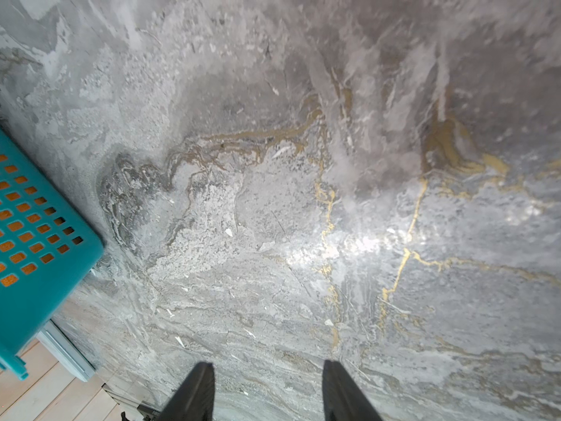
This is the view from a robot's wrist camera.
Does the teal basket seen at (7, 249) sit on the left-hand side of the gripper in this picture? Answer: yes
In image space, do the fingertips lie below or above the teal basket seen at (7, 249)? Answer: below
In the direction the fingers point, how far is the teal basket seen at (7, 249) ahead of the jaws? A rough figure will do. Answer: 4 inches
